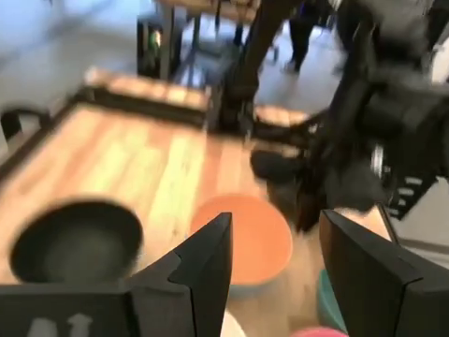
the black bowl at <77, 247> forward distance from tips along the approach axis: 10.6 inches
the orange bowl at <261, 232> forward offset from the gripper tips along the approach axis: 12.6 inches
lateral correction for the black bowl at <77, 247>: Left
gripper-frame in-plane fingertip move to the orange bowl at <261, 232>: Right: 0.4 inches, down: 7.8 inches
